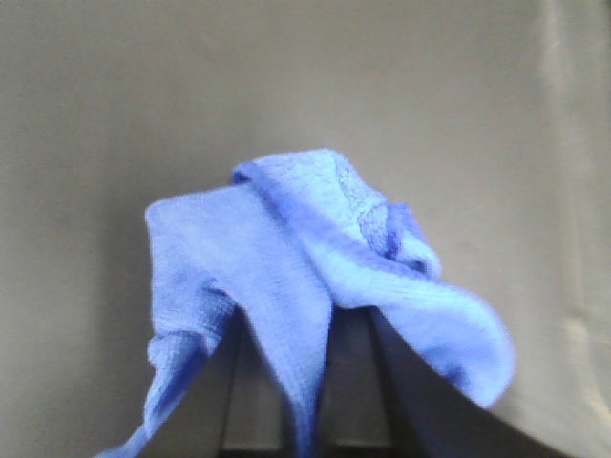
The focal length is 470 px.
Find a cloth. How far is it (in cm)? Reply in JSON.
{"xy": [286, 267], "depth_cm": 10.8}
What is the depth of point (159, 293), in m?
0.125
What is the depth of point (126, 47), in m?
0.161
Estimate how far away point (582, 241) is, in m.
0.160
